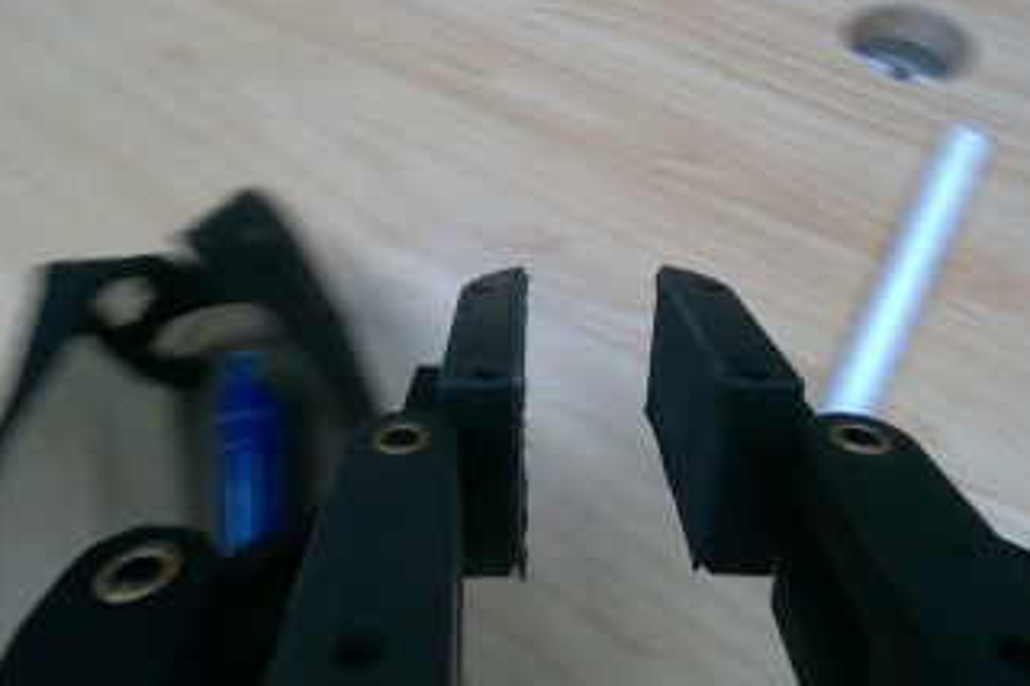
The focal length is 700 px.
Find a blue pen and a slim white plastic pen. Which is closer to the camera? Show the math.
Blue pen: pixel (239, 436), depth ≈ 18.6 cm
Slim white plastic pen: pixel (909, 265), depth ≈ 21.9 cm
Comparison: 18.6 < 21.9
Closer: blue pen
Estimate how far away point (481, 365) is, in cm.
8.1
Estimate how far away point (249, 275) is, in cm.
17.2
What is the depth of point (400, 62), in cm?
30.4
